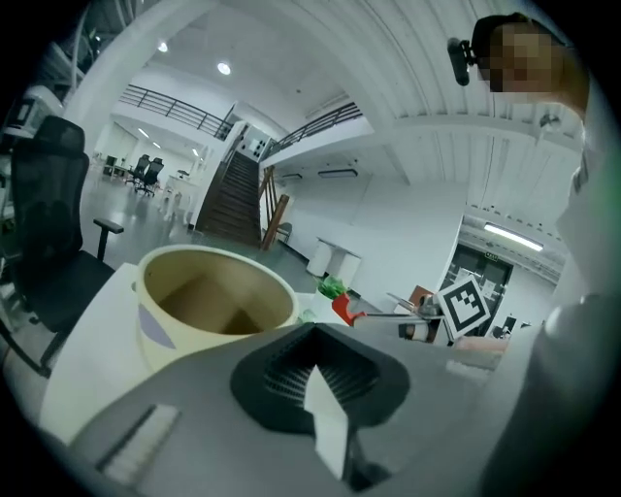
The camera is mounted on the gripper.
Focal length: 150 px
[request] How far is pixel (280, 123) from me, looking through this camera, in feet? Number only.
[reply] 13.8
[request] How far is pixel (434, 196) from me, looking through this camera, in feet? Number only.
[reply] 6.4
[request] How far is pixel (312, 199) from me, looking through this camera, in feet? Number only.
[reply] 12.6
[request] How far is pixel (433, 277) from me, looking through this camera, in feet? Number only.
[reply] 5.9
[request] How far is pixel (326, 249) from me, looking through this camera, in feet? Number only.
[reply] 9.0
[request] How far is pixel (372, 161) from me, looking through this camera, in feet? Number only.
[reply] 8.0
